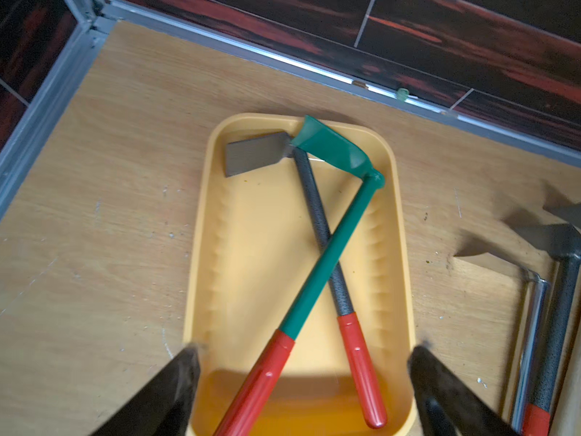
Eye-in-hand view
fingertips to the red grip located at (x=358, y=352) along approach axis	0.121 metres.
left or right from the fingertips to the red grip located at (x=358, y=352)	Right.
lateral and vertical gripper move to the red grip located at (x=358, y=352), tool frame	0.068 metres right and 0.161 metres down.
